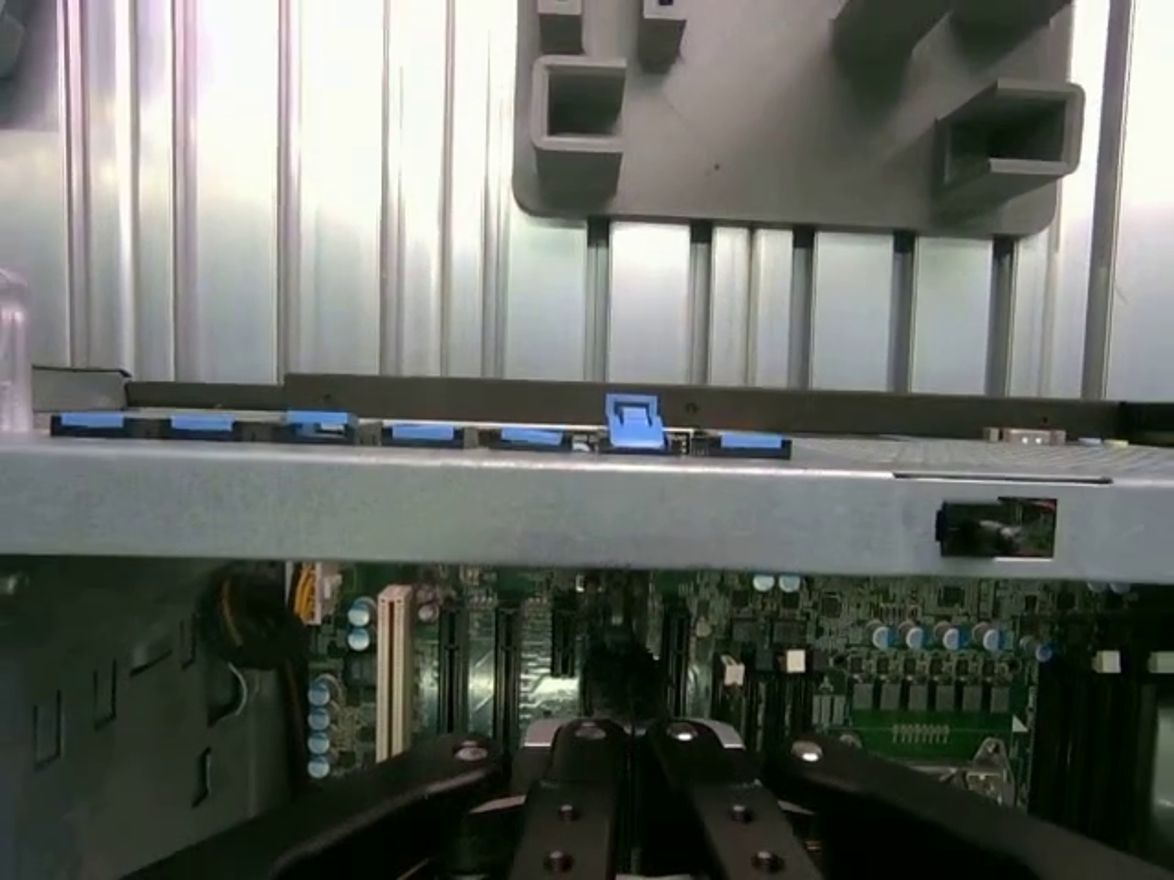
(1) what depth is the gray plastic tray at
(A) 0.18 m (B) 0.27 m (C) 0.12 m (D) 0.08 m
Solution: (B)
